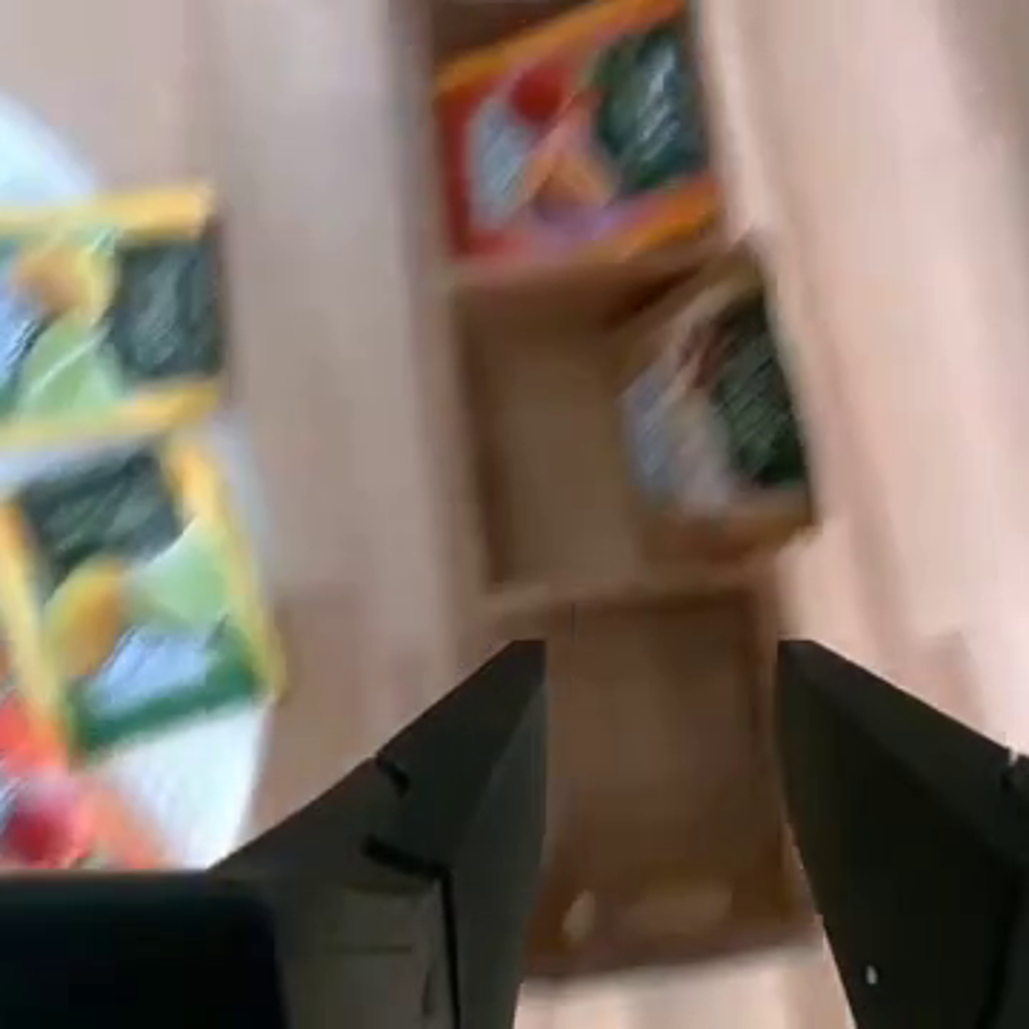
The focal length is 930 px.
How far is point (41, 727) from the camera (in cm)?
24.6
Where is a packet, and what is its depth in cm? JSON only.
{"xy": [78, 298], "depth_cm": 25.6}
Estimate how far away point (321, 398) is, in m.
0.262
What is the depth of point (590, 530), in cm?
25.6
